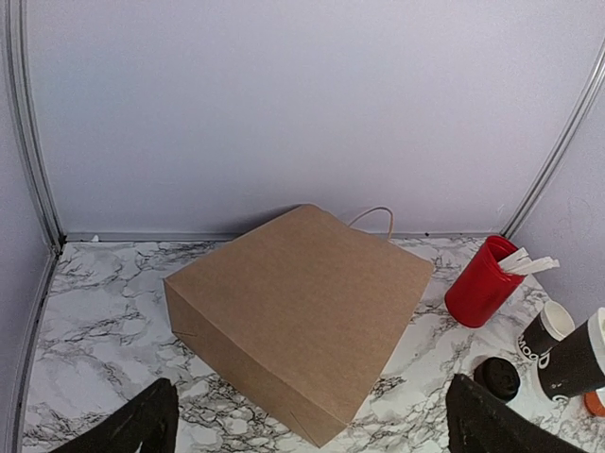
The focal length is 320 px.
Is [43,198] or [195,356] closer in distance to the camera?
[195,356]

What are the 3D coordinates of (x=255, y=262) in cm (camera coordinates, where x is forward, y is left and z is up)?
(41.6, 6.9, -4.0)

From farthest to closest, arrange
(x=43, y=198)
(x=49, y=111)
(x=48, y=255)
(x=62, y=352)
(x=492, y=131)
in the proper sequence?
1. (x=492, y=131)
2. (x=48, y=255)
3. (x=43, y=198)
4. (x=49, y=111)
5. (x=62, y=352)

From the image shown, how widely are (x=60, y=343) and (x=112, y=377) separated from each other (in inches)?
4.03

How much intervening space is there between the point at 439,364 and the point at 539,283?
49.0cm

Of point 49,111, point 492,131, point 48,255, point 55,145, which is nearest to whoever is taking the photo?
point 49,111

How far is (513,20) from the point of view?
430mm

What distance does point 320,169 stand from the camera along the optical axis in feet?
1.883

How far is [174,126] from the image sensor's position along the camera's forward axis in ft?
1.470

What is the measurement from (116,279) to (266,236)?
263 mm

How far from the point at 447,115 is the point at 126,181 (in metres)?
0.608

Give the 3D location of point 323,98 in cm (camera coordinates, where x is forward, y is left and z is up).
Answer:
(48.0, -2.5, 21.5)

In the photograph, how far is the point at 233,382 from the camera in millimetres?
371

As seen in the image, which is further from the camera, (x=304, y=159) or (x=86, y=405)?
(x=304, y=159)

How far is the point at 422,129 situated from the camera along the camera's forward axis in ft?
1.855

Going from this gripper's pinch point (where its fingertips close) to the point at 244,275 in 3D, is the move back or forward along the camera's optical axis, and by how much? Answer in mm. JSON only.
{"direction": "forward", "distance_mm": 301}

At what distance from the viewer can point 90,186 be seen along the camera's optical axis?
1.536 ft

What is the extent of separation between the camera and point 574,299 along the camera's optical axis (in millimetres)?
662

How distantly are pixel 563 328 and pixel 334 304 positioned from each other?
45.0 centimetres

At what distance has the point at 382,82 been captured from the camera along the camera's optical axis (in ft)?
1.586

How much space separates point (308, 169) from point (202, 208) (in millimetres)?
206

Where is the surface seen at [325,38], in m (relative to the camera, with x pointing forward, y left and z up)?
(0.413, -0.026, 0.288)

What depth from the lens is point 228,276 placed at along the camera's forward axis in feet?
1.256

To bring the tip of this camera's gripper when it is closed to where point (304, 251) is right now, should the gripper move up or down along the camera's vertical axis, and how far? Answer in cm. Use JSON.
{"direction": "up", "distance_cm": 2.6}

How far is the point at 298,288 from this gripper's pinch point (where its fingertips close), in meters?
0.304

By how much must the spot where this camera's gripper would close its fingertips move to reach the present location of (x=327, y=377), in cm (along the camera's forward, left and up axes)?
(20.7, -1.9, -9.4)

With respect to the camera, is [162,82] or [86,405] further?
[162,82]
